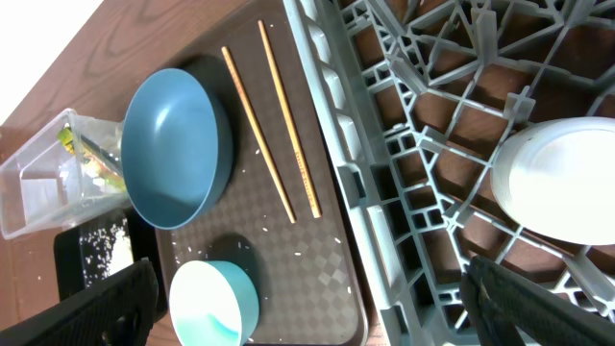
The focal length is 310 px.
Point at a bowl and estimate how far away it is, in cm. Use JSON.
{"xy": [176, 137], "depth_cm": 44.7}
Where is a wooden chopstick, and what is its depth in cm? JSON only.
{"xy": [255, 125], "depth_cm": 36.9}
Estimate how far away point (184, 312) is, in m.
0.393
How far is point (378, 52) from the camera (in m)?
0.287
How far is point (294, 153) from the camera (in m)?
0.342
